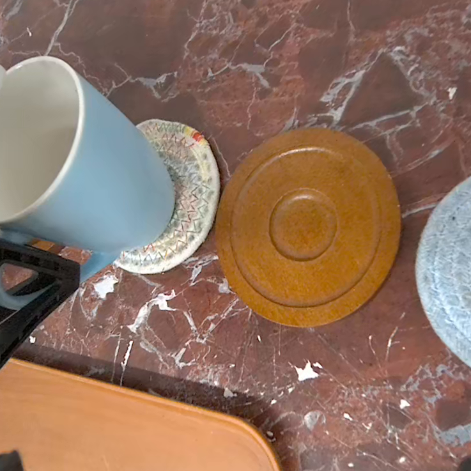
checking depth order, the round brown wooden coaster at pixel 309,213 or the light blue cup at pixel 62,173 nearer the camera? the light blue cup
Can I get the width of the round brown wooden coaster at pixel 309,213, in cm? 10.7 cm
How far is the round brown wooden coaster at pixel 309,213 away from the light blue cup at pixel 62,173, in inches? 5.3 in
